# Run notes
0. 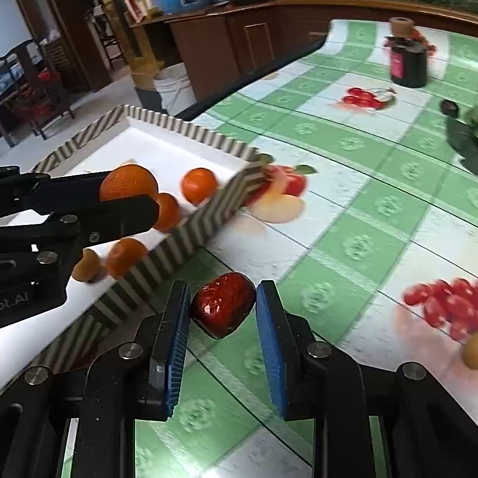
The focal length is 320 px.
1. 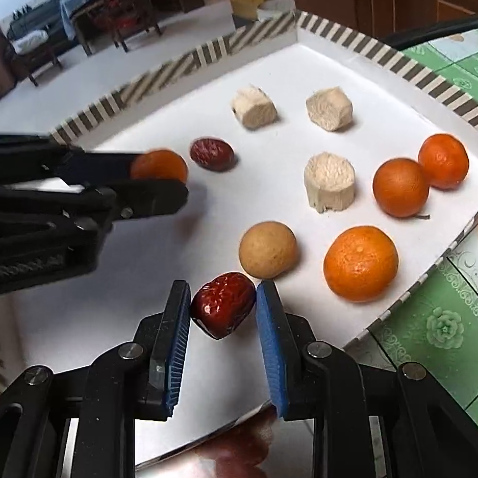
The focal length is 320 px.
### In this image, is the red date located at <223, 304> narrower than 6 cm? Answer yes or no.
yes

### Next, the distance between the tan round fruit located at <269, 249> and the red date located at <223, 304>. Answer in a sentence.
They're about 3.7 cm apart.

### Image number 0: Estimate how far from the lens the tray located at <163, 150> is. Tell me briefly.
34.1 cm.

